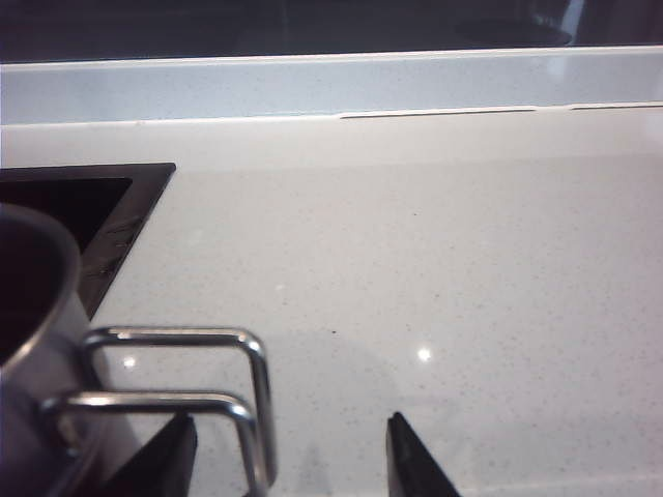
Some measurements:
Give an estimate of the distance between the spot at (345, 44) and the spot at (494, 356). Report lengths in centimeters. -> Approx. 34.4 centimeters
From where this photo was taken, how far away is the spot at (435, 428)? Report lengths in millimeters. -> Approx. 174 millimeters
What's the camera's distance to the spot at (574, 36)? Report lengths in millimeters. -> Approx. 449 millimeters
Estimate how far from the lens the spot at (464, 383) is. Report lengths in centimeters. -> Approx. 19.1 centimeters
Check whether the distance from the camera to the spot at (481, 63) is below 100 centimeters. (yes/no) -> Yes
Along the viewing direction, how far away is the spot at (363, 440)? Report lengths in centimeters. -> Approx. 17.0 centimeters
